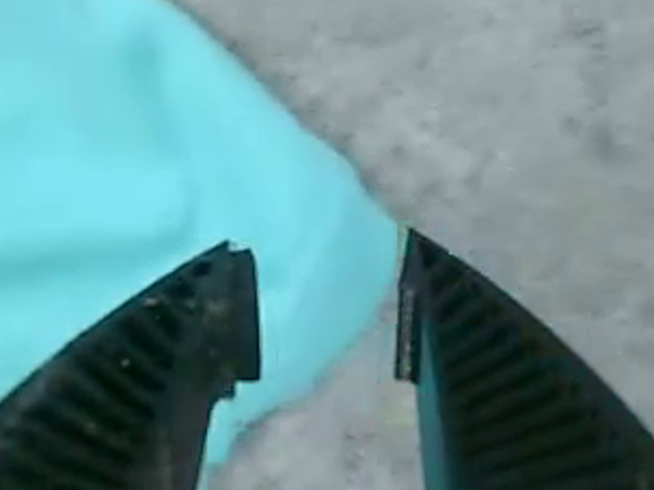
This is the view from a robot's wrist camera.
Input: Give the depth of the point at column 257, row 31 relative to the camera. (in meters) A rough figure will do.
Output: 0.23 meters
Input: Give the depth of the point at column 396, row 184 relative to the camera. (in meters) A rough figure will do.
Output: 0.25 meters
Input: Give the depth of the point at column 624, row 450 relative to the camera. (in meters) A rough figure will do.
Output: 0.10 meters
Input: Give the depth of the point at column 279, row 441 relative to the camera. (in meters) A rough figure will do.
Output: 0.25 meters
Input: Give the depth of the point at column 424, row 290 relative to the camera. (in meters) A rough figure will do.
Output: 0.13 meters
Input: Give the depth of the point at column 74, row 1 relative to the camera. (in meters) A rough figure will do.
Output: 0.21 meters
